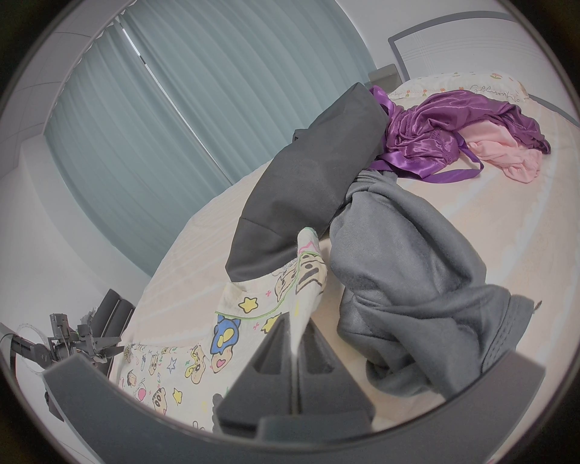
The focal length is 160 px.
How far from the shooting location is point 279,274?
0.169m

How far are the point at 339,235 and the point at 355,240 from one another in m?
0.013

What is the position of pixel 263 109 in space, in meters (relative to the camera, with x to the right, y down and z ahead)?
(-0.201, -0.931, 0.985)

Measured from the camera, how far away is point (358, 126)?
141 millimetres

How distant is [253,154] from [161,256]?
5.204ft

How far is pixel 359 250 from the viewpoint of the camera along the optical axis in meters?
0.092

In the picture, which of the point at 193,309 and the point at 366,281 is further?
the point at 193,309

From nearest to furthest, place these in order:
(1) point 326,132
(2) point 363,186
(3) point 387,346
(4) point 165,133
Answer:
(3) point 387,346 → (2) point 363,186 → (1) point 326,132 → (4) point 165,133

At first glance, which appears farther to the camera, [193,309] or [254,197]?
[193,309]

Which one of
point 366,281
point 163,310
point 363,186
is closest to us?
point 366,281

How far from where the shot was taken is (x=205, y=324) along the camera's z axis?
18.1cm

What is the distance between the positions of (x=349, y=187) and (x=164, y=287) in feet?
1.720

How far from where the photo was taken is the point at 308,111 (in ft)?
3.432

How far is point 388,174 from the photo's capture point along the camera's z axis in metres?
0.190

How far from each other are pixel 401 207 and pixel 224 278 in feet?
0.831

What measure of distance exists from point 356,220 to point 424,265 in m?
0.052

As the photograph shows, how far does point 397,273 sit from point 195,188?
1496mm

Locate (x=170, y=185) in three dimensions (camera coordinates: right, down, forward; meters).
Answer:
(-1.067, -0.419, 1.151)

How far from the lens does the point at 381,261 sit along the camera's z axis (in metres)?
0.081

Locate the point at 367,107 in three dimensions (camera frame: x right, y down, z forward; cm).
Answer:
(9.3, -14.8, 14.4)

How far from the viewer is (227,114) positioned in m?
0.956

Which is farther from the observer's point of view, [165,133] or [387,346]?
[165,133]

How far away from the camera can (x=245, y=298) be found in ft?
0.523
